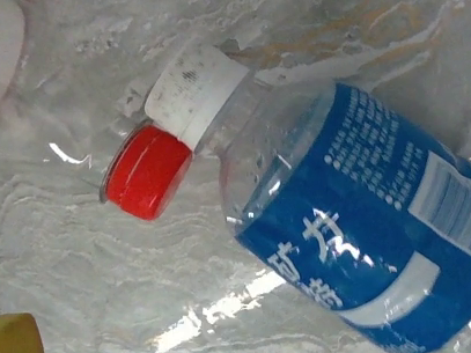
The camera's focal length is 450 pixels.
Q1. Given the blue-labelled bottle near x=382, y=225, is the white cap near x=200, y=78 left or right of it in the image?
A1. left

Q2. Tell me whether the blue-labelled bottle near x=382, y=225 needs to go down or up in the image to reach the white cap near x=200, y=78.
A2. up

